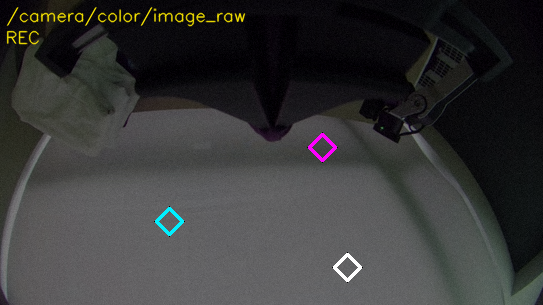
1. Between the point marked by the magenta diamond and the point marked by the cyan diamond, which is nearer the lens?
The point marked by the cyan diamond.
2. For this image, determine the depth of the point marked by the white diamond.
36.0cm.
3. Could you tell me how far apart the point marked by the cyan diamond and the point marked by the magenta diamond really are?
50.3cm.
